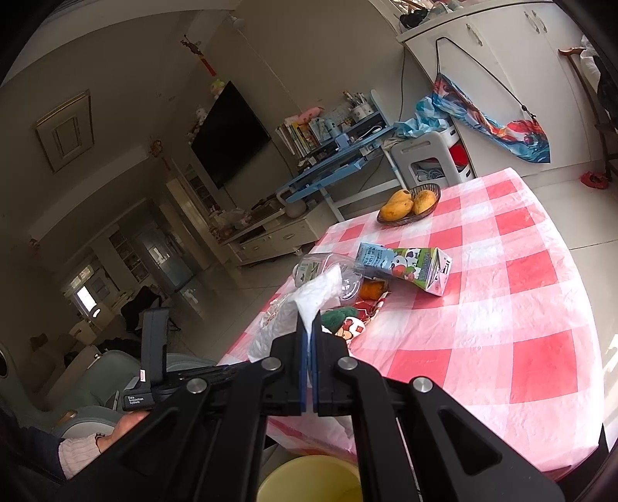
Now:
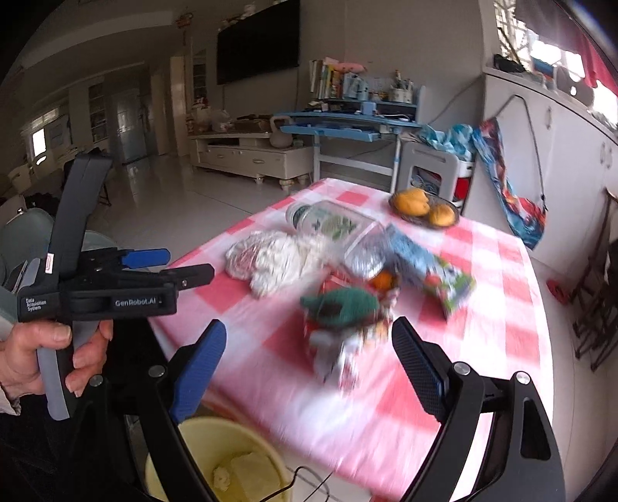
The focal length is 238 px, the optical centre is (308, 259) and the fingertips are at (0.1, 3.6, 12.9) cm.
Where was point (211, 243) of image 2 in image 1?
[252, 324]
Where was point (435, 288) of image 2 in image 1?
[403, 276]
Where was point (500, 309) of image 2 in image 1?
[497, 251]
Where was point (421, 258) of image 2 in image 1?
[385, 258]
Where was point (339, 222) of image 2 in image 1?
[312, 267]
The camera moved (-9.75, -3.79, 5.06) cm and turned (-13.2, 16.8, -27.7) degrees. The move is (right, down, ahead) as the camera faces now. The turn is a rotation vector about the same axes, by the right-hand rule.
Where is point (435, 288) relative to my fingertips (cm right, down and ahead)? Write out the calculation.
Same point in image 1: (403, 276)
Lens distortion: too large to triangulate
Estimated depth ≈ 20.4 cm
Right of the camera ≈ 12.2 cm
Down from the camera ≈ 2.8 cm
From the fingertips = (right, down, depth) − fingertips = (12.2, 2.8, 20.4) − (0.1, 3.6, 12.9) = (12.1, -0.8, 7.5) cm
Would closing now pinch that exact spot? no
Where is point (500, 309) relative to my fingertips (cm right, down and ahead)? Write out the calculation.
Same point in image 1: (497, 251)
Lens distortion: too large to triangulate
Estimated depth ≈ 22.5 cm
Right of the camera ≈ 24.4 cm
Down from the camera ≈ 6.3 cm
From the fingertips = (right, down, depth) − fingertips = (24.4, 6.3, 22.5) − (0.1, 3.6, 12.9) = (24.3, 2.7, 9.6) cm
Would closing now pinch that exact spot? no
